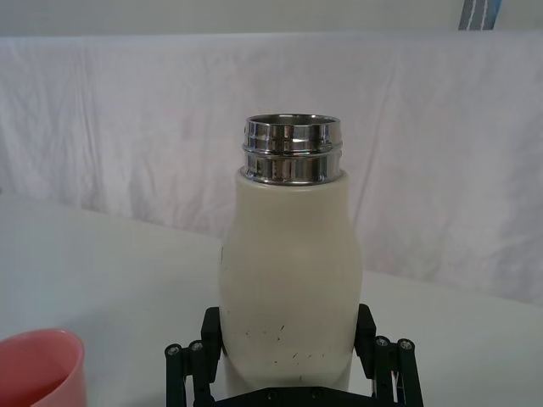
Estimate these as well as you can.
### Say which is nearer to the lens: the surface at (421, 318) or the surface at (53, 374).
The surface at (53, 374).

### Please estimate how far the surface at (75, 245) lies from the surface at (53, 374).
32.5 cm.

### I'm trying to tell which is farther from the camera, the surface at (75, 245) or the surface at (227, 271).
The surface at (75, 245).

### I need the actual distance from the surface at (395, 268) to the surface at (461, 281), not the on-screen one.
9.1 cm.

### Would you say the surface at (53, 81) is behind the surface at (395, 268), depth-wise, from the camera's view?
Yes.

